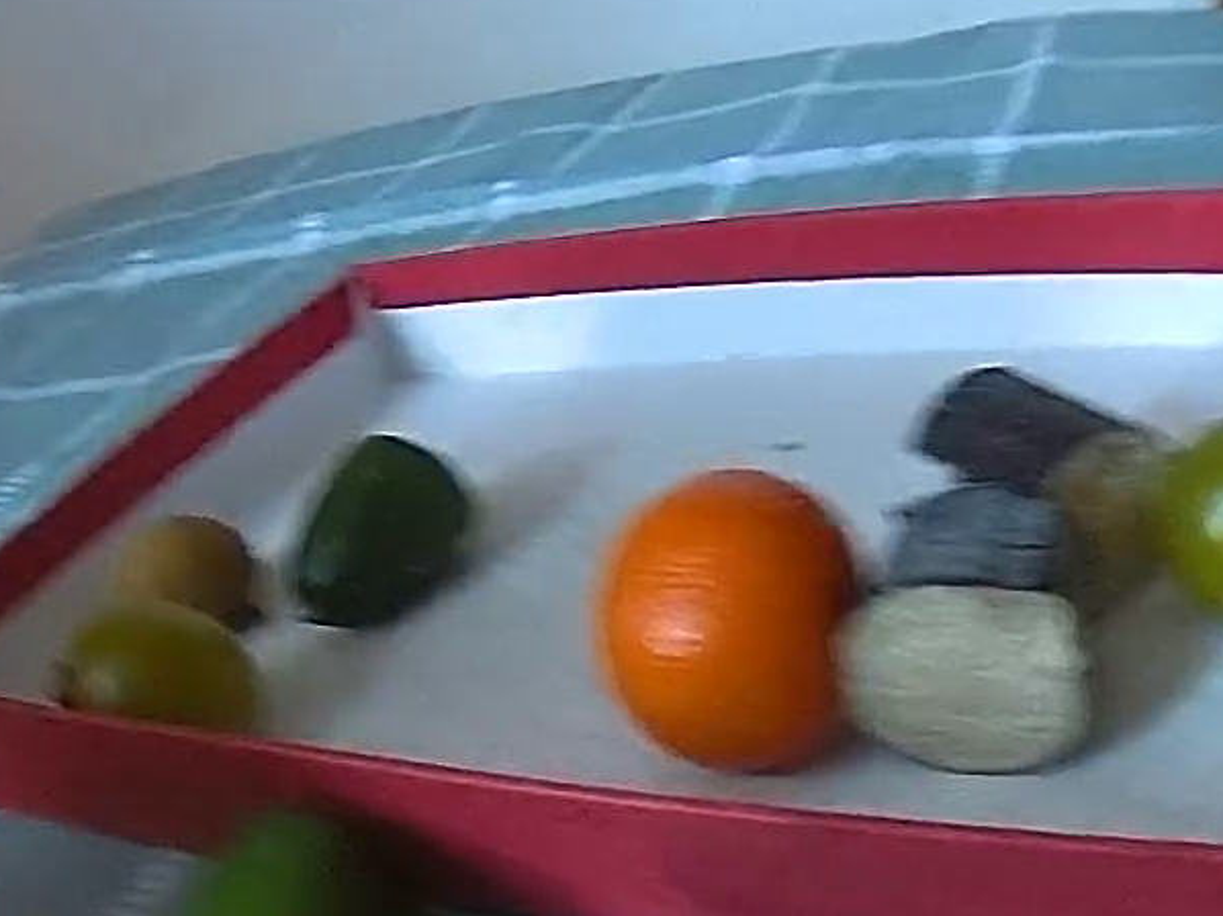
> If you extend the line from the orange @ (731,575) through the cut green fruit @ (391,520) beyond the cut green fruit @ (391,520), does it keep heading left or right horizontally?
left
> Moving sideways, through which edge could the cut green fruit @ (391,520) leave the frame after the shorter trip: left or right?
left
